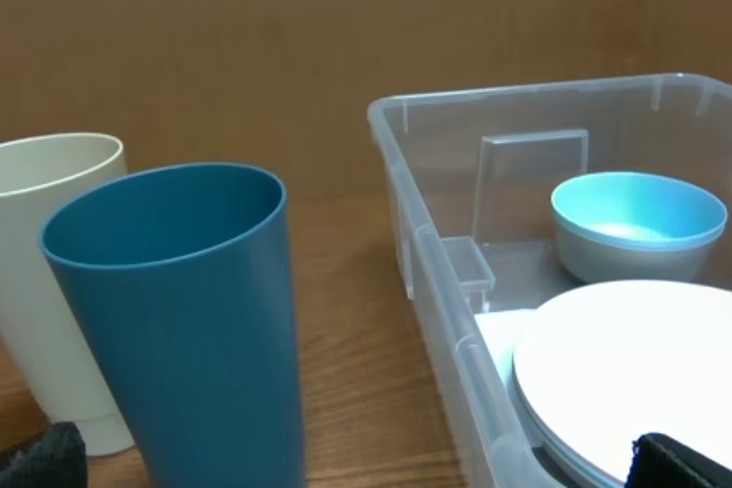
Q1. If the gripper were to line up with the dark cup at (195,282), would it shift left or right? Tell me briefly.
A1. That's left.

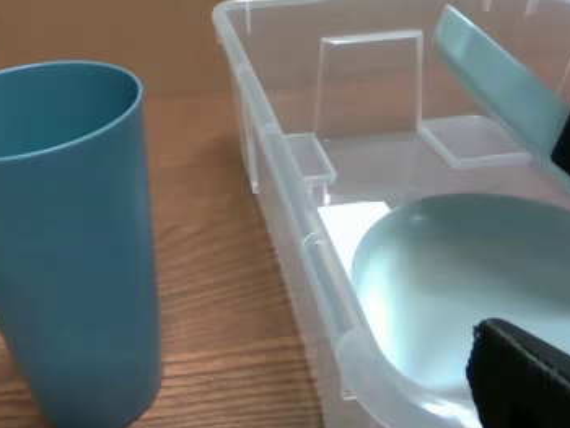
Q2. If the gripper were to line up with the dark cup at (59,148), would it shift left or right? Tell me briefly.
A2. That's left.

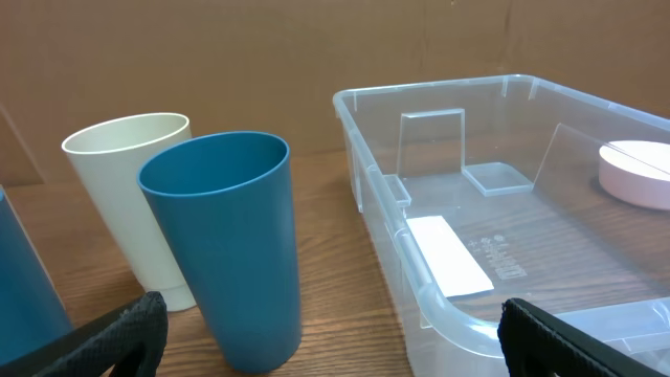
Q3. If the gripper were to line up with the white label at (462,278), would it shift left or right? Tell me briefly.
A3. That's right.

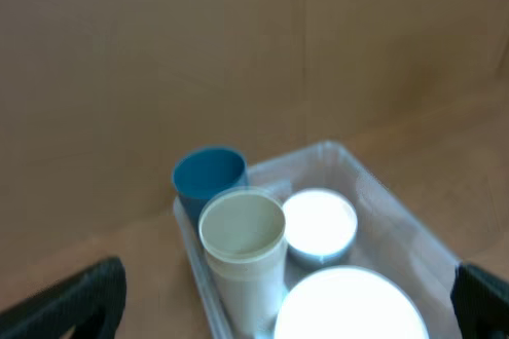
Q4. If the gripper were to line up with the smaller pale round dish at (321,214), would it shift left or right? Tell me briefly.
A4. That's right.

